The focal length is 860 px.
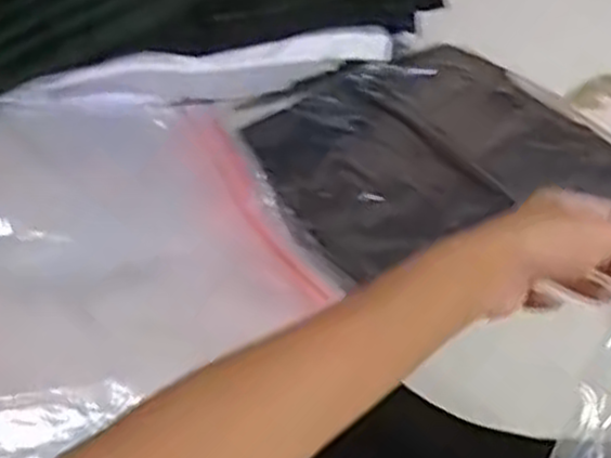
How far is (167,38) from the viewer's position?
77.0 cm

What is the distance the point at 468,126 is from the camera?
2.863ft

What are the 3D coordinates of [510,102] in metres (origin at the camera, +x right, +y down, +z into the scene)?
(0.213, -0.131, 0.902)

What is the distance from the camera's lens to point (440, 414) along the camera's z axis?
0.574 m

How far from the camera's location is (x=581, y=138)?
86.7cm

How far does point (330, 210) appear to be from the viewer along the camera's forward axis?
75.3 cm

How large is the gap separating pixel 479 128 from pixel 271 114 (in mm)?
209

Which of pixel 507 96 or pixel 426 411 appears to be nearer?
pixel 426 411

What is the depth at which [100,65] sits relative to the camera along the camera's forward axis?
0.743 meters

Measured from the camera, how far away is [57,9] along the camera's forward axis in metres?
0.715

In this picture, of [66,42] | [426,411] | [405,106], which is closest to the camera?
[426,411]

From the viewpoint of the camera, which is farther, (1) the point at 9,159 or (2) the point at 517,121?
(2) the point at 517,121

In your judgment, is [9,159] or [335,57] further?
[335,57]

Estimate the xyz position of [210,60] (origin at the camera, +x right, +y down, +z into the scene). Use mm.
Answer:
(-89, -158, 802)

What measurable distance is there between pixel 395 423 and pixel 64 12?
43.4 centimetres

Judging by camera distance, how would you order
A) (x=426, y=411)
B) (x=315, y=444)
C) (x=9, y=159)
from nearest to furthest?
(x=315, y=444), (x=426, y=411), (x=9, y=159)

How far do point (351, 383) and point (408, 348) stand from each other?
0.032 m

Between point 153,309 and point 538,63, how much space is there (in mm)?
713

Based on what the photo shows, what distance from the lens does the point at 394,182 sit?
0.779m

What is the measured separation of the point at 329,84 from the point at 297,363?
0.580 m

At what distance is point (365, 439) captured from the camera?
21.93 inches

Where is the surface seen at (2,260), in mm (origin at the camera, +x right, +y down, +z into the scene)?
(-211, 22, 588)

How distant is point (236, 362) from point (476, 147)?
1.841ft
